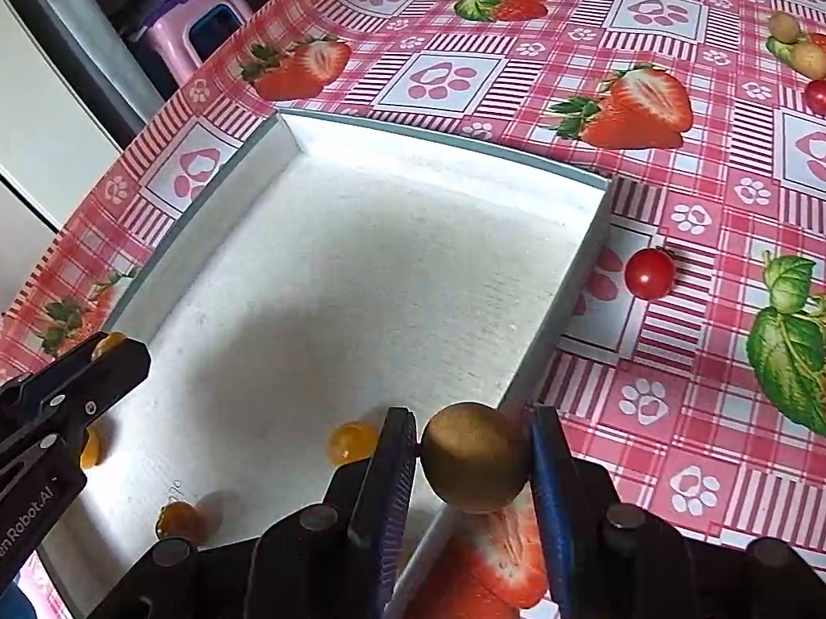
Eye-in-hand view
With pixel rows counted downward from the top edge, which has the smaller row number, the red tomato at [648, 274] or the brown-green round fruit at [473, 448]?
the red tomato
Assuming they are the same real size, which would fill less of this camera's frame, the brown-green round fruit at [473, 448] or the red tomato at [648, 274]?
the red tomato
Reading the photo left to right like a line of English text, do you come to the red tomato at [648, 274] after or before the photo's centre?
after
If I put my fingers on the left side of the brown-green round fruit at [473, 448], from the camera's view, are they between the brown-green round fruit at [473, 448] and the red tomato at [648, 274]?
no
